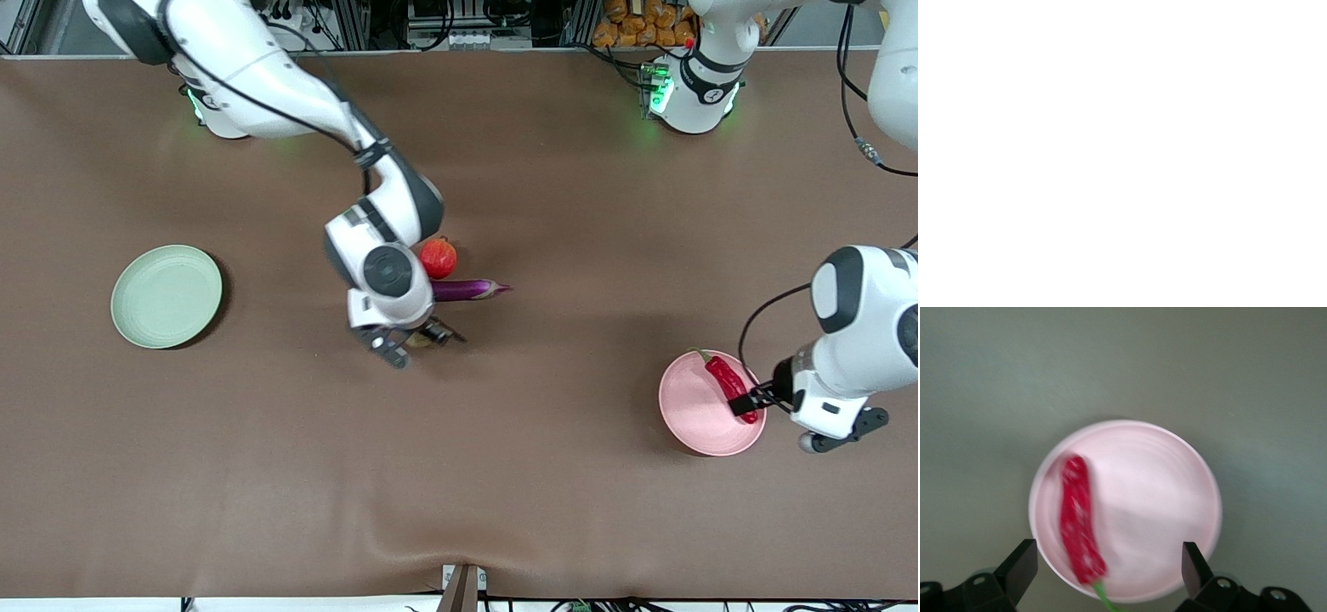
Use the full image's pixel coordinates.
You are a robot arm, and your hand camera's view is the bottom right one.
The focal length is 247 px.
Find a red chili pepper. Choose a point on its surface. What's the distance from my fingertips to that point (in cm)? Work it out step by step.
Where the fingertips would meet: at (1110, 555), depth: about 16.4 cm
Red chili pepper: at (1080, 517), depth: about 25.5 cm
Forward = object depth - fingertip depth = 25.5 - 16.4 = 9.1 cm
Right of the fingertips: about -3.7 cm
Down from the fingertips: about -0.5 cm
Distance = sqrt(forward^2 + right^2 + down^2) = sqrt(9.1^2 + (-3.7)^2 + (-0.5)^2) = 9.8 cm
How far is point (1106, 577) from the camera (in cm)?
28.6
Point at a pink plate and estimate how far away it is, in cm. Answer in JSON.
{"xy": [1161, 498], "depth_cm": 28.1}
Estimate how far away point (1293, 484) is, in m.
0.290
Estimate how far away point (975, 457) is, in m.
0.273
